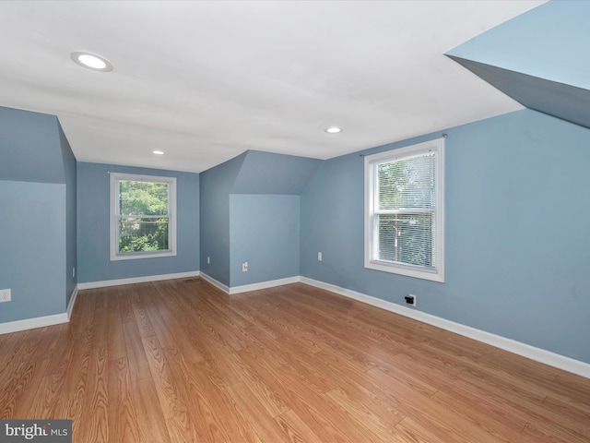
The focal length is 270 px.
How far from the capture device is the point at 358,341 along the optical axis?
2.63 metres

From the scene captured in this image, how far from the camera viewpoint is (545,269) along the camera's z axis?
224 centimetres

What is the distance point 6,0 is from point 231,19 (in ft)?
2.95

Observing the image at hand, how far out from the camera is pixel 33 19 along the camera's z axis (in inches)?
47.8

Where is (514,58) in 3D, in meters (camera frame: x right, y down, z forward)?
(1.14, -0.84, 1.38)

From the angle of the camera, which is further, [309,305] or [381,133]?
[309,305]

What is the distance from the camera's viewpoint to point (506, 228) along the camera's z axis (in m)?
2.45

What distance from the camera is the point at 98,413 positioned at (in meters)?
1.66

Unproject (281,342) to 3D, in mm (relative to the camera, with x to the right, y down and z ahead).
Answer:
(-131, 1185, 2611)

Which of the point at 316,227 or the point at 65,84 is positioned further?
the point at 316,227

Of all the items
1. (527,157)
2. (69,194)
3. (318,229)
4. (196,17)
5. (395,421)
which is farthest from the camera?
(318,229)

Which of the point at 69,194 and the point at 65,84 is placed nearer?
the point at 65,84

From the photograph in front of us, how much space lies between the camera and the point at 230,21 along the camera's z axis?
48.8 inches

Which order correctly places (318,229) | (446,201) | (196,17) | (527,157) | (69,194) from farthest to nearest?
(318,229) > (69,194) > (446,201) > (527,157) > (196,17)

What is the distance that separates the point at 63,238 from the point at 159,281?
2062mm

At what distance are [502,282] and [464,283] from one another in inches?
13.0

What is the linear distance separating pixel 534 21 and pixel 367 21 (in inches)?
30.4

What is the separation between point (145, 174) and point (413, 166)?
4502 millimetres

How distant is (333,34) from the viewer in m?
1.33

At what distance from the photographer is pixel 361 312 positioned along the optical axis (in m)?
3.39

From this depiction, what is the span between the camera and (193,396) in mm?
1829

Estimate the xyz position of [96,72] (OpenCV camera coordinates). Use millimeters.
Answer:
(-1244, -932, 1673)

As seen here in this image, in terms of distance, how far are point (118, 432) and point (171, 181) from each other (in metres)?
4.39
